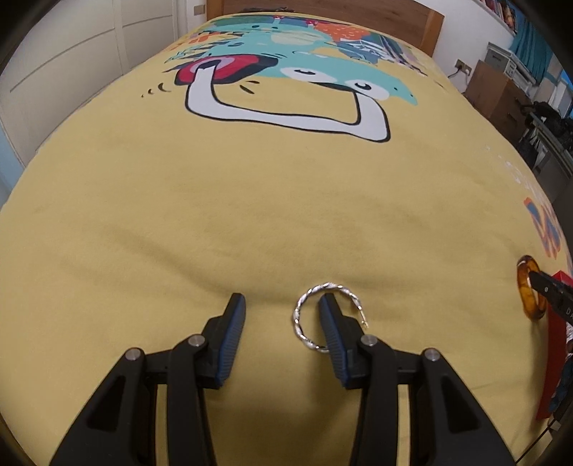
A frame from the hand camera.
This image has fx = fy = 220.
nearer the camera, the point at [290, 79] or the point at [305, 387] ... point at [305, 387]
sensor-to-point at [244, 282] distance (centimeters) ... 11.2
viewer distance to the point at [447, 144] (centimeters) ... 20.4
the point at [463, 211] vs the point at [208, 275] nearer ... point at [208, 275]
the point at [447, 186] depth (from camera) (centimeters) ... 16.1
